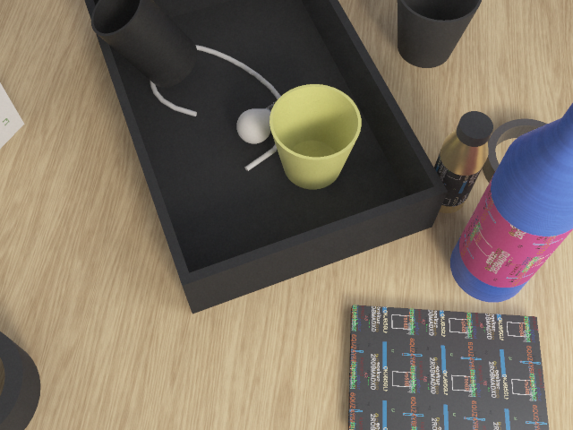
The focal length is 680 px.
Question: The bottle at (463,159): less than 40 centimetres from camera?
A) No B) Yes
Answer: A

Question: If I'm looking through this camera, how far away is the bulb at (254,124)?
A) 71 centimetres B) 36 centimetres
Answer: A

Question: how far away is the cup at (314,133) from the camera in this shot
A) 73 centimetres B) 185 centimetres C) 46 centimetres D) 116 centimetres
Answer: A

